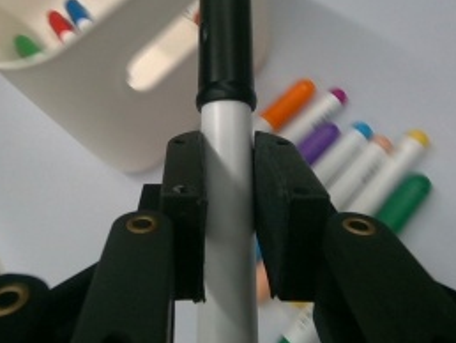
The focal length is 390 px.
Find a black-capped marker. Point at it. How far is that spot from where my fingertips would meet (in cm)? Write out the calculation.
Where the fingertips would meet: pixel (219, 157), depth ≈ 11.2 cm
Black-capped marker: pixel (225, 55), depth ≈ 10.3 cm
Forward = object depth - fingertip depth = 10.3 - 11.2 = -0.9 cm
Right of the fingertips ≈ 0.1 cm
Down from the fingertips ≈ -2.8 cm
Straight-line distance = sqrt(forward^2 + right^2 + down^2) = sqrt((-0.9)^2 + 0.1^2 + (-2.8)^2) = 2.9 cm
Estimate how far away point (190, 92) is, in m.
0.26
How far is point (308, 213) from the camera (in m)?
0.07
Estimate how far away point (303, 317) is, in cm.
21.3
